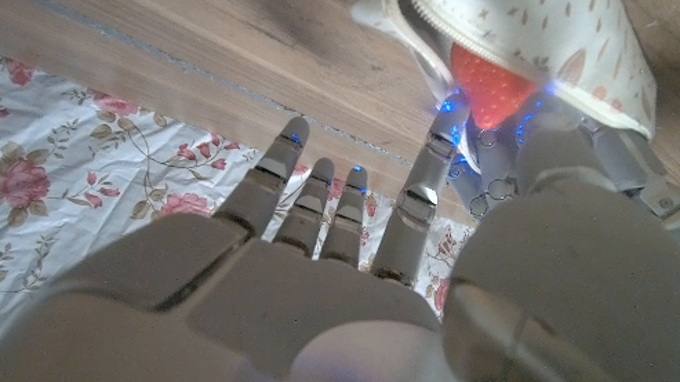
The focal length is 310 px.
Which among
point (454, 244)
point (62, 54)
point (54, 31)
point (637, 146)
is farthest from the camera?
point (454, 244)

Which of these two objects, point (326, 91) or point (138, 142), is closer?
point (326, 91)

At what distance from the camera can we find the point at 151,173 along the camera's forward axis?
0.512 meters

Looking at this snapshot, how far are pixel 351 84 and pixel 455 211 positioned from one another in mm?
480

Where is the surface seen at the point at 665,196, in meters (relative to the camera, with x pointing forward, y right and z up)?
(0.136, 0.159, -0.003)

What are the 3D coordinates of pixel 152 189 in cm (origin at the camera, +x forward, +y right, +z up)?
(51.2, -28.9, 0.2)

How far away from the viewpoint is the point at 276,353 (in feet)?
0.183

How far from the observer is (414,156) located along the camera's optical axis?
36.8 centimetres

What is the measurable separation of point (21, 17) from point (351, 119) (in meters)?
0.298

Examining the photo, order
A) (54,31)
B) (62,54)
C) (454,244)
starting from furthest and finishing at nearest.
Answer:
(454,244), (62,54), (54,31)

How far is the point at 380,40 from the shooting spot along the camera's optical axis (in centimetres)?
18.0

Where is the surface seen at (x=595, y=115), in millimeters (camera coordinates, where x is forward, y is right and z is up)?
(135, 122, 33)

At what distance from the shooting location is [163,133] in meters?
0.520

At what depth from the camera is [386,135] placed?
325 mm

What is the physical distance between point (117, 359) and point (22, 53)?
1.695 feet

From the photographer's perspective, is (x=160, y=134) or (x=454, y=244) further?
(x=454, y=244)

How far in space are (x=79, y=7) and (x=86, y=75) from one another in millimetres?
203

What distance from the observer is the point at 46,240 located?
0.463 meters

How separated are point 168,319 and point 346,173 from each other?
0.508m

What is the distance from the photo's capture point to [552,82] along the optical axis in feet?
0.389

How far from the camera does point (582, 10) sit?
0.105 meters

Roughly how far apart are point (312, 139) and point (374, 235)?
0.314 metres

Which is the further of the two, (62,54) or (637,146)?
(62,54)
